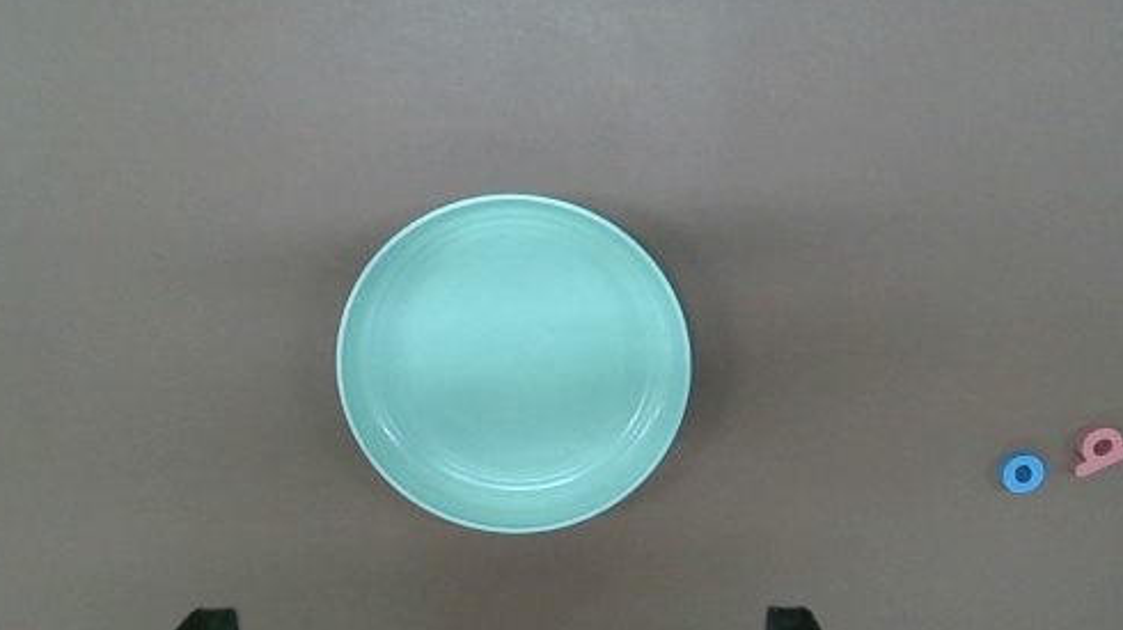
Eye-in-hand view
breadth of the mint-green plate - 0.197 m.
